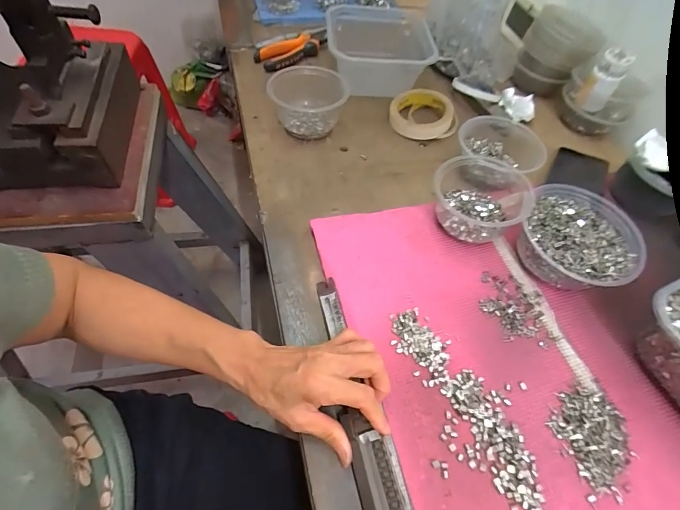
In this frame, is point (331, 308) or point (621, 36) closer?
point (331, 308)

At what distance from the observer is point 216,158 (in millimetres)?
1428

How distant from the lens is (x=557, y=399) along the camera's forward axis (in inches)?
14.11

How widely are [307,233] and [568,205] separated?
318 millimetres

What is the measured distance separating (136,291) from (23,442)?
0.504 feet

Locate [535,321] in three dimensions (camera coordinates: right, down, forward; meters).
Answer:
(0.216, 0.073, 0.403)

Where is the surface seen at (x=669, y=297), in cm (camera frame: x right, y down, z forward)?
(31.7, 4.1, 35.1)

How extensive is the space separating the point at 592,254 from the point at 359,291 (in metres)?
0.25

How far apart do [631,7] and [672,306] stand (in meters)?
0.51

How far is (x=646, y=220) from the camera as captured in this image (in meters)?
0.50

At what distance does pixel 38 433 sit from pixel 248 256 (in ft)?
2.71

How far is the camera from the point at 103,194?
1.674ft

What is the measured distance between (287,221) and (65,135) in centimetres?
29.0

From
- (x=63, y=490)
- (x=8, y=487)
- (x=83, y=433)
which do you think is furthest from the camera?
(x=83, y=433)

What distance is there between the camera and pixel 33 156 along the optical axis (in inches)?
18.05

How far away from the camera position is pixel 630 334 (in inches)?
15.83

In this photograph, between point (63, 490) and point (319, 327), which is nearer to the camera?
point (63, 490)

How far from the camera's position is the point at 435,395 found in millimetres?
353

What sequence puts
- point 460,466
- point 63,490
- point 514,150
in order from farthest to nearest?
point 514,150 > point 460,466 > point 63,490

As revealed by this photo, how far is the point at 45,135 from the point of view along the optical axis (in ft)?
1.47

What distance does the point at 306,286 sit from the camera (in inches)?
16.39

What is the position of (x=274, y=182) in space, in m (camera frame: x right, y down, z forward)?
(-0.091, -0.101, 0.506)

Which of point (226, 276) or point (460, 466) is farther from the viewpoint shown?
point (226, 276)
